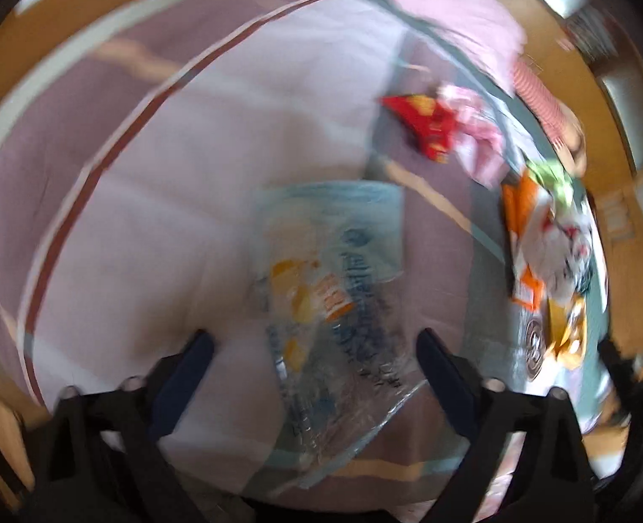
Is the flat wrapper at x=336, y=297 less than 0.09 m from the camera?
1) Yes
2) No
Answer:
2
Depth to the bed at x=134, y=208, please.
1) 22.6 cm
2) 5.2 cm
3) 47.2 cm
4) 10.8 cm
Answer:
4
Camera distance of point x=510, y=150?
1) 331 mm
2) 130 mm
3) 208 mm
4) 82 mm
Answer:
1
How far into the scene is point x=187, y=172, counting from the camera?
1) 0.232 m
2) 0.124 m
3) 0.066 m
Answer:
2
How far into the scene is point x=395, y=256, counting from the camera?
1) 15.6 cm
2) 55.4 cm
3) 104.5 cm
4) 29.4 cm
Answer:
1
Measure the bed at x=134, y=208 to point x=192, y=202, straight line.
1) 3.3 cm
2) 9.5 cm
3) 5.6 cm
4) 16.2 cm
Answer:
1
